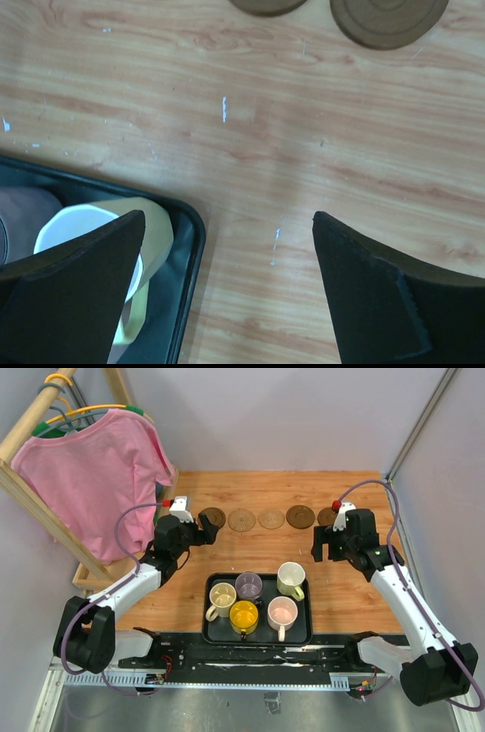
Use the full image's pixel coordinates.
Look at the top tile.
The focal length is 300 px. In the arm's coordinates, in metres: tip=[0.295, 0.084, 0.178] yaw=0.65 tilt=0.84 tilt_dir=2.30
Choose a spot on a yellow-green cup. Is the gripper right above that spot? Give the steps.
Yellow-green cup: pixel (157, 232)
Where the gripper would land: (246, 194)
Offset right in the image ≈ -0.075 m
Offset up in the image ≈ -0.029 m
Image right, in the arm's axes = (cos(yaw), sin(yaw)) = (cos(0.65), sin(0.65)) = (0.796, 0.605)
Image up, in the arm's axes = (-sin(yaw), cos(yaw)) = (-0.605, 0.796)
Move = offset right × image right + offset up × image up = -0.075 × (0.796, 0.605) + (-0.029) × (-0.605, 0.796) = (-0.042, -0.068) m
Target = tip + move = (0.295, 0.084) + (-0.042, -0.068) = (0.253, 0.016) m
Distance to move = √((-0.042)² + (-0.068)²) = 0.080 m
Lined up (within 0.02 m)? 0.080 ≥ 0.02, so no
